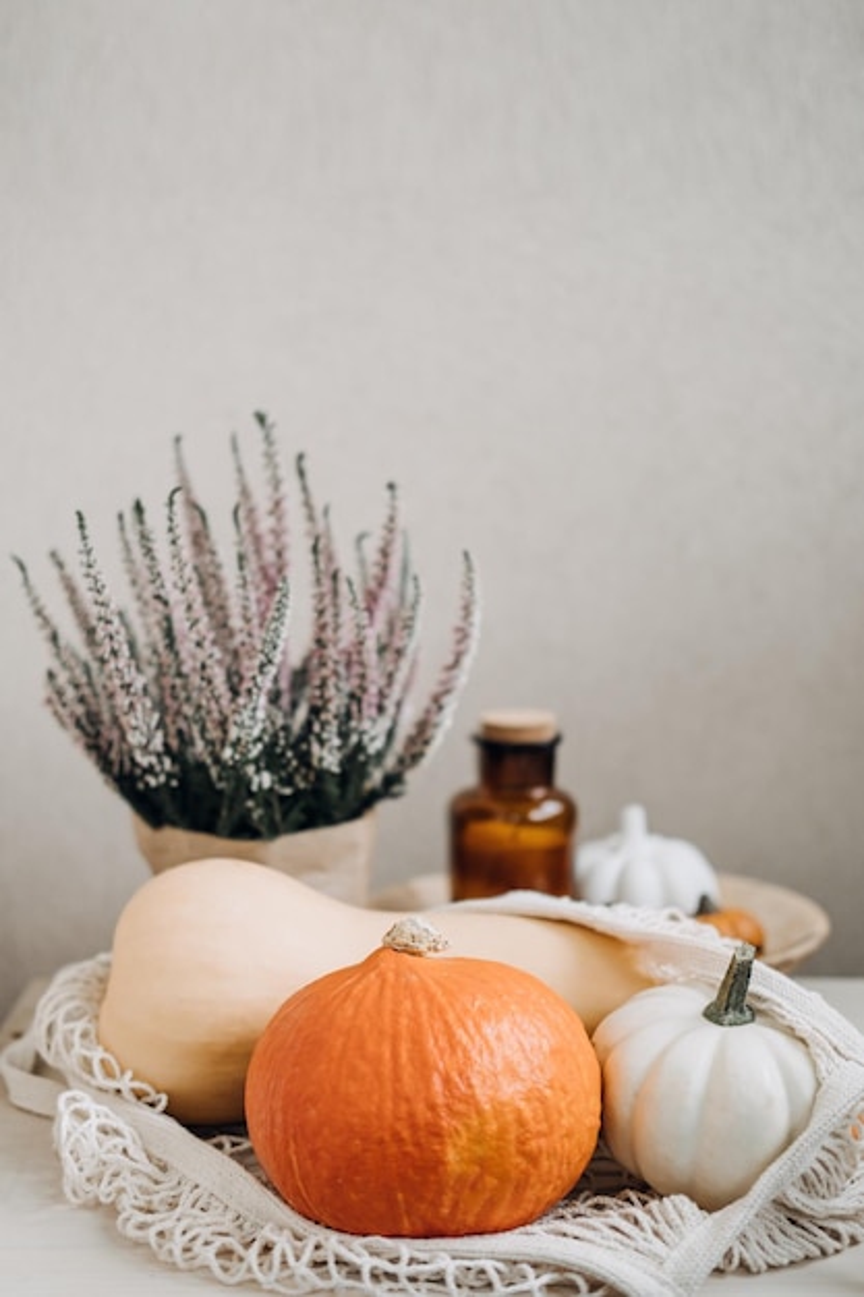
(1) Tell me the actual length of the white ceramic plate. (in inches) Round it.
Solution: 10
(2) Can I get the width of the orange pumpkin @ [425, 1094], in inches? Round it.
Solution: 6
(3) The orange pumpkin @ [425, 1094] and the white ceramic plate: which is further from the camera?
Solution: white ceramic plate
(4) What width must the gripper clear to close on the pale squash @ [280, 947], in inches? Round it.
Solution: 4
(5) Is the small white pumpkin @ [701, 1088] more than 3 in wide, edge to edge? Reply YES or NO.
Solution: YES.
